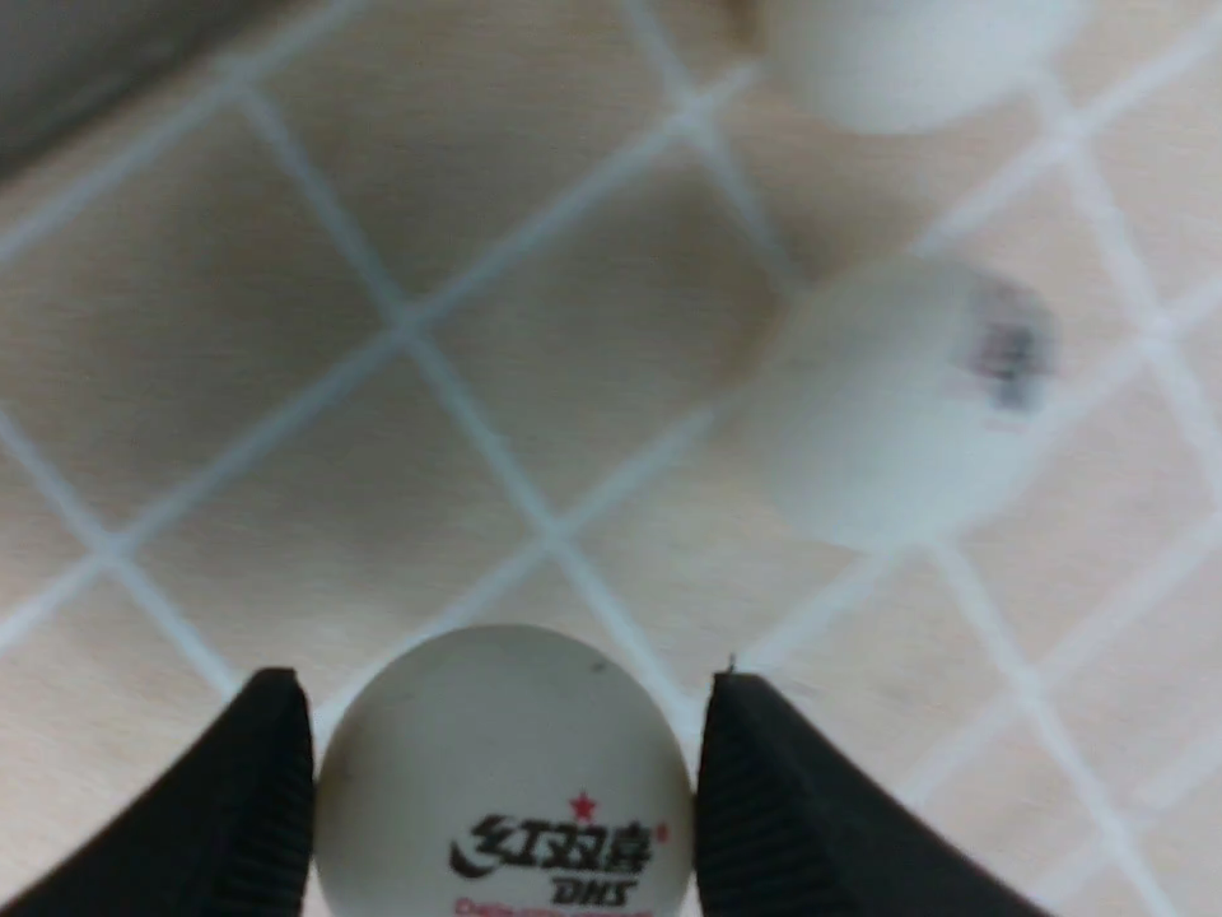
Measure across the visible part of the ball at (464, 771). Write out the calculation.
True size ≈ 3.4 cm
Edges: (321, 771), (686, 771)
Apparent size = 686 − 321 = 365 px
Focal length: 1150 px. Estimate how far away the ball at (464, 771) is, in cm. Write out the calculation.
Distance = focal length × true size / apparent size = 1150 × 3.4 / 365 = 10.7 cm
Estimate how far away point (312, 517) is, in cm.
15.1
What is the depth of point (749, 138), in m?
0.156
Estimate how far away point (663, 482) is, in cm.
16.3
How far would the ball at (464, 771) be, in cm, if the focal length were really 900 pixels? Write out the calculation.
Distance = focal length × true size / apparent size = 900 × 3.4 / 365 = 8.4 cm
